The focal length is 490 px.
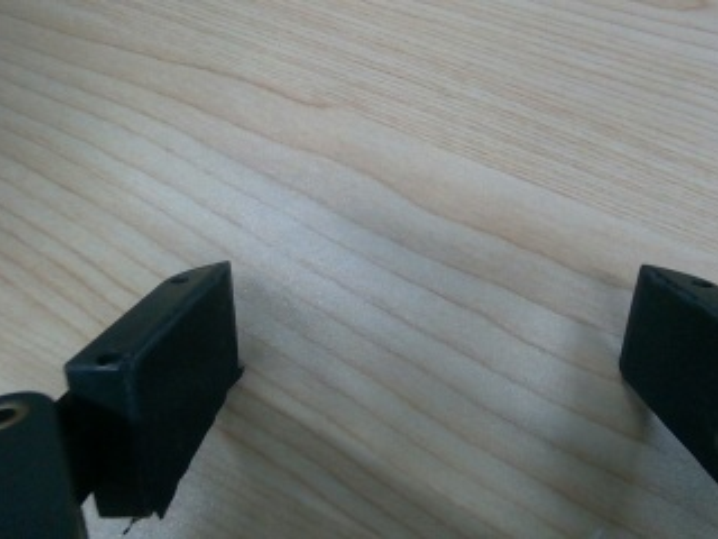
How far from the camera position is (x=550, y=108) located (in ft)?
0.433

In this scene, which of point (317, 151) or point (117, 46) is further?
point (117, 46)

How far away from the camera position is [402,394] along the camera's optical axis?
3.85 inches

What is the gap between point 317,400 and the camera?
0.321 feet

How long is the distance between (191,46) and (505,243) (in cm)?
11.2

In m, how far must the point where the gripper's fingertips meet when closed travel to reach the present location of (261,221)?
0.042

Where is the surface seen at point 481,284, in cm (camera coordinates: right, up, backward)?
(2.8, -0.3, -10.8)

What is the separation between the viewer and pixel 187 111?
5.40 inches

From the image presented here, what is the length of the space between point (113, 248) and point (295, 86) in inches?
2.59

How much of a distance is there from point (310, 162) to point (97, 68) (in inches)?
2.97

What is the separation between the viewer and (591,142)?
126 millimetres

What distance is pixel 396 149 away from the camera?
12.8 cm

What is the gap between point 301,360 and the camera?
0.102 meters

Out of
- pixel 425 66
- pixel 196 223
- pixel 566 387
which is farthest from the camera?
pixel 425 66

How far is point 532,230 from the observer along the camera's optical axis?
0.114m

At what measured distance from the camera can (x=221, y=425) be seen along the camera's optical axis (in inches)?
3.81

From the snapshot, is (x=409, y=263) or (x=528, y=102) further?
(x=528, y=102)

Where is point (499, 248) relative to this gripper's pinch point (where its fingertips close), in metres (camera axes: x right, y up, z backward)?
(0.019, 0.011, -0.001)

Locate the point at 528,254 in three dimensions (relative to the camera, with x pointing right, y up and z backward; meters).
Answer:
(0.039, 0.003, -0.111)

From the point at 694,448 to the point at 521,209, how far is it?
6.3cm

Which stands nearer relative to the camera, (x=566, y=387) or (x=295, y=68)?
(x=566, y=387)

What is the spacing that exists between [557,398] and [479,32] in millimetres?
112

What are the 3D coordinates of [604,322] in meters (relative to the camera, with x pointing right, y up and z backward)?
(0.053, -0.011, -0.103)

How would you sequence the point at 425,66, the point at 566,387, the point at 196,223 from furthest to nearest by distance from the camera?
the point at 425,66, the point at 196,223, the point at 566,387

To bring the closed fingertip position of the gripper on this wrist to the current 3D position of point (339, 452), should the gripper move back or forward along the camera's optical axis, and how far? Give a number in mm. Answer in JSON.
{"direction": "back", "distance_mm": 19}

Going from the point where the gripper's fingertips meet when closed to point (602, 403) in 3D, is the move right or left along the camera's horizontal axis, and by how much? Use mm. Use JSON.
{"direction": "right", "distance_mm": 35}

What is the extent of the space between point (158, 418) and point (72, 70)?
0.127 m
